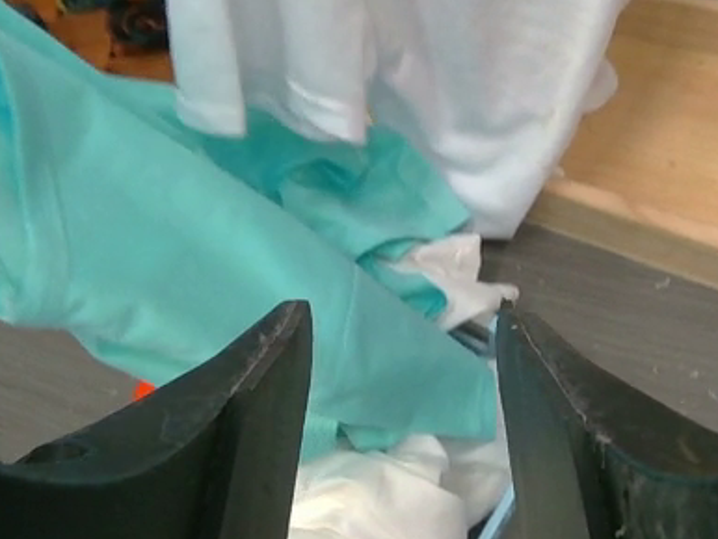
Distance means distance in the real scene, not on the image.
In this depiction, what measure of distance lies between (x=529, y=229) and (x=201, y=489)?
0.52 m

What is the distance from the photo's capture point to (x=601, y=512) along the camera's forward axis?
67mm

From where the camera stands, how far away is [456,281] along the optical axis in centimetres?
47.5

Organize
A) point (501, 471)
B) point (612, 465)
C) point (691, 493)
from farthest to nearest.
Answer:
point (501, 471), point (612, 465), point (691, 493)

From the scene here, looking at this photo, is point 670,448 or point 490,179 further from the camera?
point 490,179

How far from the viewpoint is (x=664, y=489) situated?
0.05m

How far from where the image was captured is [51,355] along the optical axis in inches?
24.66

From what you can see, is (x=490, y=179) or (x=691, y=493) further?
(x=490, y=179)

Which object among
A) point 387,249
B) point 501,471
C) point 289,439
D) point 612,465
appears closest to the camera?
point 612,465

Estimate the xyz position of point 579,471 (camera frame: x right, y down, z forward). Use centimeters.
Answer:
(2.3, 2.1, 7.6)

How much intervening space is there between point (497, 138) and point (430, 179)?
5.6 cm

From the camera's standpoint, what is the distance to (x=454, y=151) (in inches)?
19.89

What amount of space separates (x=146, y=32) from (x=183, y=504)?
2.396 feet

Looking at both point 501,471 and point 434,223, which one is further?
point 434,223

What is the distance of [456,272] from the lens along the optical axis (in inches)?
19.47

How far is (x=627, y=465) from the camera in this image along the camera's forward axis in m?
0.07

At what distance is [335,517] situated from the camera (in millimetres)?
368

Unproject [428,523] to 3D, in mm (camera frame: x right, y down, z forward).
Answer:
(35, 126, 368)

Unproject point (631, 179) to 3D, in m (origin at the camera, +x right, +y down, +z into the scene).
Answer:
(0.218, -0.072, 0.567)

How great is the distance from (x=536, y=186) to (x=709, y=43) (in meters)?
0.25

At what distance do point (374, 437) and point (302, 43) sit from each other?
198 mm

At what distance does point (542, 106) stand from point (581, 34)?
0.178 ft

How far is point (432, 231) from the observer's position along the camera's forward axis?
501 millimetres
